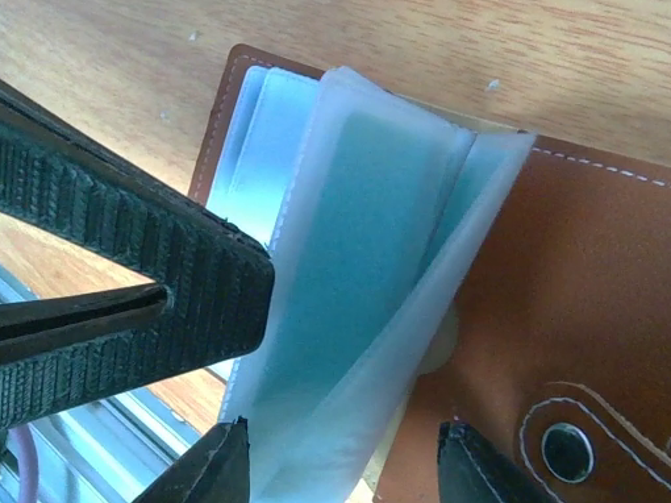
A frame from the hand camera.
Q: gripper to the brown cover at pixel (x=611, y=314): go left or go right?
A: Right
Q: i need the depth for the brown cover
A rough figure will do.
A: 10 centimetres
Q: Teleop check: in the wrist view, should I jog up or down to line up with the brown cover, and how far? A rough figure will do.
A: 2 centimetres up
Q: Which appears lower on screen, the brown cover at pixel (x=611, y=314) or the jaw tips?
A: The jaw tips
